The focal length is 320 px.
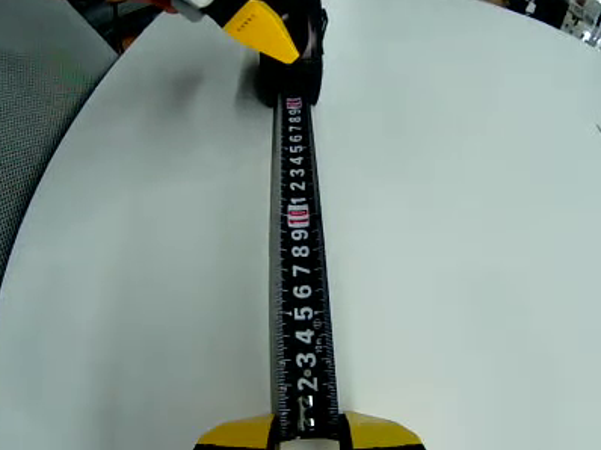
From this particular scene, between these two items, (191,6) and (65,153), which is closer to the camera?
(191,6)

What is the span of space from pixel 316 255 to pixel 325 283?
0.013 metres

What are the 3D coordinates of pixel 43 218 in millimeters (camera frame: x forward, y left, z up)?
(186, 195, 12)

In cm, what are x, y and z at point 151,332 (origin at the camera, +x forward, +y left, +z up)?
(14.0, 7.4, -5.2)

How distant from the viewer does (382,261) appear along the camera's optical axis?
157mm

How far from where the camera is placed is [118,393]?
0.122 meters

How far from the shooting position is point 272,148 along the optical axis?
20.2 cm

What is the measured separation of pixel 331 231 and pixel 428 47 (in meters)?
0.270

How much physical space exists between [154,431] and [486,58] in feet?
1.479

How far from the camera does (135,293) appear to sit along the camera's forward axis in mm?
151

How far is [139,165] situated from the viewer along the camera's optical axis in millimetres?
205

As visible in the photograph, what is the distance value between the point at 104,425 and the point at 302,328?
0.369 feet

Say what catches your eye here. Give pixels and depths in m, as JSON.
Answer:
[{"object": "case", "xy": [295, 83], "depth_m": 0.211}]

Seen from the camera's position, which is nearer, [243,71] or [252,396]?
[252,396]

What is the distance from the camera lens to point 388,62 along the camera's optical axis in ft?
0.885

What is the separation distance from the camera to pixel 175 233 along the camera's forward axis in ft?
0.561

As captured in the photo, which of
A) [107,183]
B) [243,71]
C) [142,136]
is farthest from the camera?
[243,71]

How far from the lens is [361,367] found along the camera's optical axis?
0.422ft
